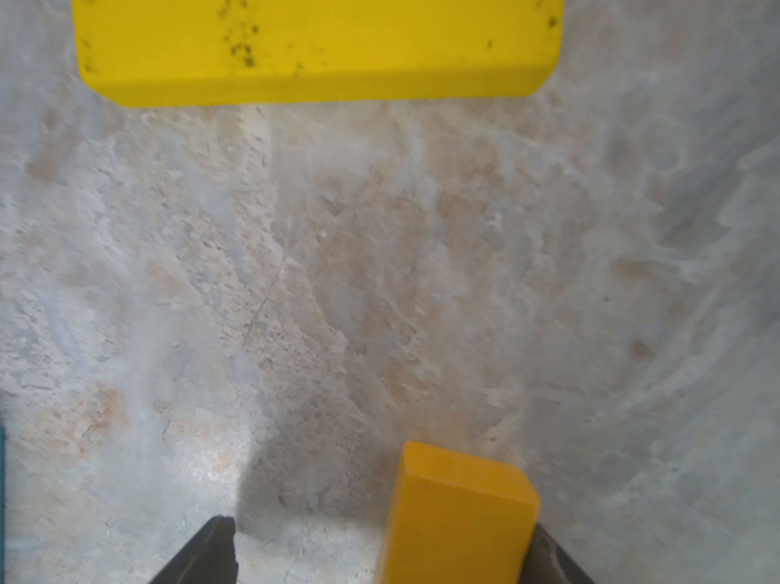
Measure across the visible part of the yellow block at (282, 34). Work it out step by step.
Physical size ≈ 9.2 cm
Opposite edges: (76, 34), (560, 34)
Size in pixels = 560 - 76 = 484 px
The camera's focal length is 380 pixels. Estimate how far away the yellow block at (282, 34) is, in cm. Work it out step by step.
Depth = focal length * physical size / size in pixels = 380 * 9.2 / 484 = 7.2 cm
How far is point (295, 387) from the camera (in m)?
0.10
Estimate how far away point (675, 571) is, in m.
0.10
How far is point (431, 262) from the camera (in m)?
0.09
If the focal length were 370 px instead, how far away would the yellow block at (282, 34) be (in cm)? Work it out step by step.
Depth = focal length * physical size / size in pixels = 370 * 9.2 / 484 = 7.0 cm
